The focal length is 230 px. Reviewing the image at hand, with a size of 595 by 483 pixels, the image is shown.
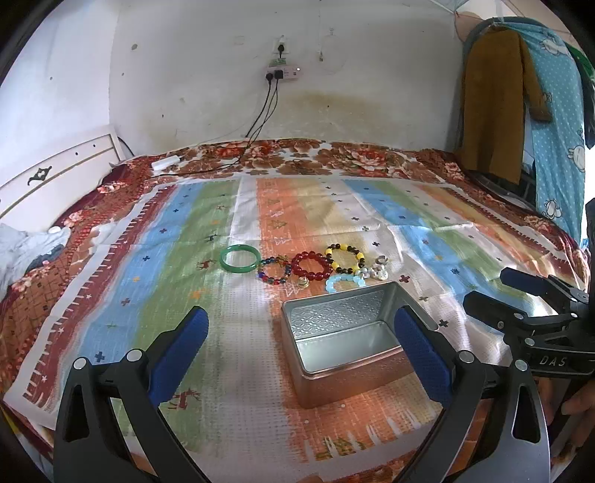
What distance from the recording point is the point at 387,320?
0.282 metres

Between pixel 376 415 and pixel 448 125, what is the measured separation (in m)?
1.668

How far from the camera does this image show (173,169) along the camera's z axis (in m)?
0.875

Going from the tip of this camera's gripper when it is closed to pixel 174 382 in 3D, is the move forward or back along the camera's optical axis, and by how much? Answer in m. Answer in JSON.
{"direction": "back", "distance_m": 0.063}

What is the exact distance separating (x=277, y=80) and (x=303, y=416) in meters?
1.256

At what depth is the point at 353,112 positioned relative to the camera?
3.541 ft

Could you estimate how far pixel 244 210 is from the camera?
0.576 meters

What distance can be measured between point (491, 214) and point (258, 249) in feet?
3.065

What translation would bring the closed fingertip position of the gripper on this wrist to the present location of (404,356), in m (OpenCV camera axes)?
(0.098, 0.070, 0.053)

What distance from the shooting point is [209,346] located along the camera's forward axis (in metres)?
0.237

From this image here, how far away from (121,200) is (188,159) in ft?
1.436

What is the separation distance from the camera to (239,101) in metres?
0.965

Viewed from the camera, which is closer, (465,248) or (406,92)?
(465,248)

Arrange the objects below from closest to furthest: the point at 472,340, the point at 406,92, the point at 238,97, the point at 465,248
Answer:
the point at 472,340 < the point at 465,248 < the point at 238,97 < the point at 406,92

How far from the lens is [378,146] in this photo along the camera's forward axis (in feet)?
3.836

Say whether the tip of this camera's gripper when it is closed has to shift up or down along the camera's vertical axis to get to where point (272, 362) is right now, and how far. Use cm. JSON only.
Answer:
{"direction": "down", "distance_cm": 9.8}

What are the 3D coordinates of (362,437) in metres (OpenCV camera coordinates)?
(0.057, 0.179, 0.152)

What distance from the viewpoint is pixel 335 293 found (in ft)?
0.804

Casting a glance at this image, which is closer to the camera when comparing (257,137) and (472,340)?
(472,340)

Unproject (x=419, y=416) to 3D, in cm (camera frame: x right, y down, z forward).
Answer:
(12.0, 17.4, 16.0)

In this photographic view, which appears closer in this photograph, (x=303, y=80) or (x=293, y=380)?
(x=293, y=380)

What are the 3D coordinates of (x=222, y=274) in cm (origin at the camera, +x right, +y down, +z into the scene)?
(-13.2, 4.7, 36.3)

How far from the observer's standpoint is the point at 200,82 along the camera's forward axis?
86.4 cm

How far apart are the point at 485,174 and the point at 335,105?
0.949 m

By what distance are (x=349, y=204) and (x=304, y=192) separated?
148mm

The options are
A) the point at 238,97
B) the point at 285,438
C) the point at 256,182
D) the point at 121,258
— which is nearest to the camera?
the point at 285,438

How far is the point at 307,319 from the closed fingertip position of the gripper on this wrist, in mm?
131
